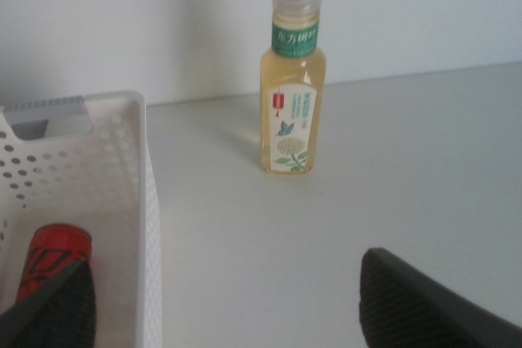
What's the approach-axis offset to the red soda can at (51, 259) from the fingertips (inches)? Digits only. 9.4
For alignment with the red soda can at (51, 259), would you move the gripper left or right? left
